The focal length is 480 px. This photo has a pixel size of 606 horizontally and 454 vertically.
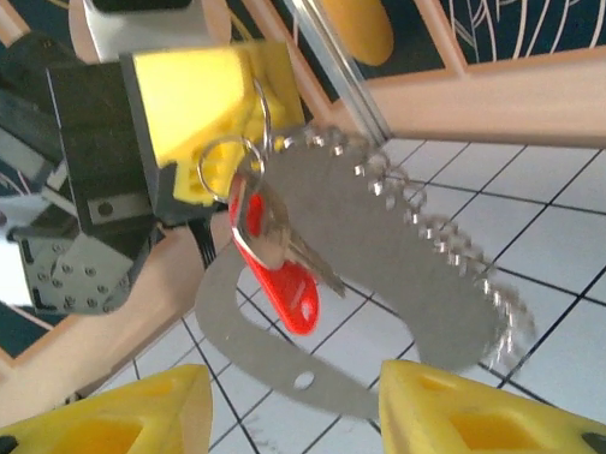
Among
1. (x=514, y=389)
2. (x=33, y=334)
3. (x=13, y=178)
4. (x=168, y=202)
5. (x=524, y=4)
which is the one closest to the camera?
(x=168, y=202)

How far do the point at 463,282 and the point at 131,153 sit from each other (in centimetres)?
13.5

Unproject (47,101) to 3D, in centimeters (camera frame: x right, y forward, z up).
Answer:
(-13.3, 23.8, 6.5)

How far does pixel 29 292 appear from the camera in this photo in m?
0.279

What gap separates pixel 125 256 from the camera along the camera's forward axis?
27.0 cm

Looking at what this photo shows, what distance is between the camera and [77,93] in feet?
0.579

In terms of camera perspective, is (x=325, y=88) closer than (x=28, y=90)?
No

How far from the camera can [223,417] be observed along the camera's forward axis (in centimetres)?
54.4

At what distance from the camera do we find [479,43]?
2.019ft

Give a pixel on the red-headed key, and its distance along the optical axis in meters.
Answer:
[281,278], 0.136 meters

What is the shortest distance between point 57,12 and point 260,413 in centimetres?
63.3

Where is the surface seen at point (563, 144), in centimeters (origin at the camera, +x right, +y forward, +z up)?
(33.8, 62.4, 10.7)

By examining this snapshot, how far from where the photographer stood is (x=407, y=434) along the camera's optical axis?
0.247 feet

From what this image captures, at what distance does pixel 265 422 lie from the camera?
1.646ft

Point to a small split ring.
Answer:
(223,165)

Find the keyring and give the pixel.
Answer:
(381, 231)

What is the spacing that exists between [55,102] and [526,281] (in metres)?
0.432

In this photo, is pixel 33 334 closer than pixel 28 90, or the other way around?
pixel 28 90

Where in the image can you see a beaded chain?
[447, 242]

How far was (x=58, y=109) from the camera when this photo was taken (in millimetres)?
175

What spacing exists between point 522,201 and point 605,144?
130mm
